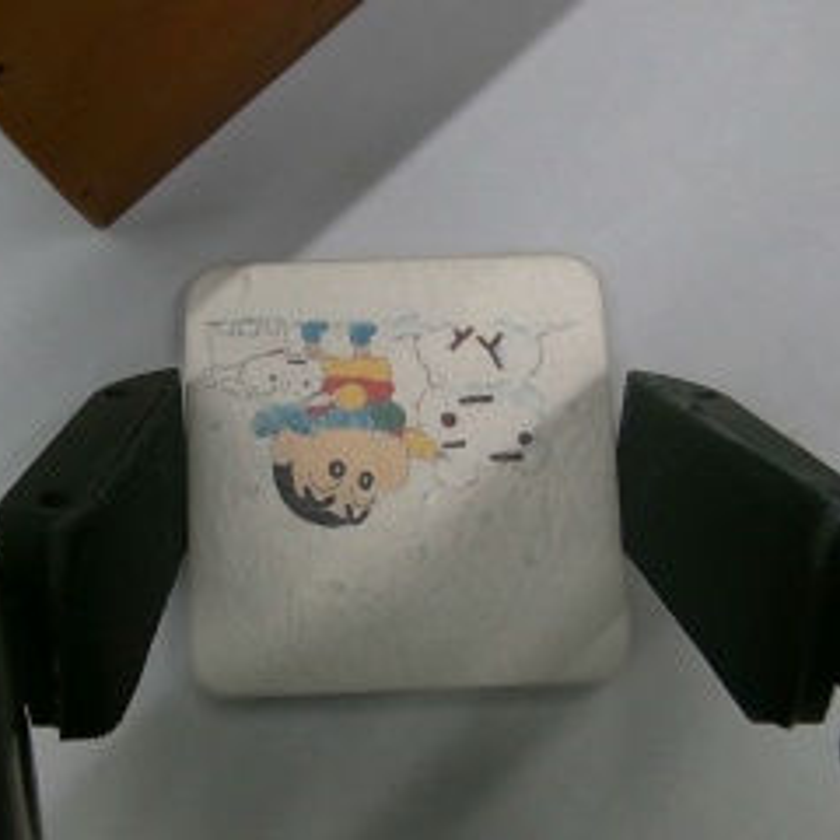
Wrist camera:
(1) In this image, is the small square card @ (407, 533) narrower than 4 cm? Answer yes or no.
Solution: no
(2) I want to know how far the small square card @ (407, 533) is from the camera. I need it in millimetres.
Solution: 92
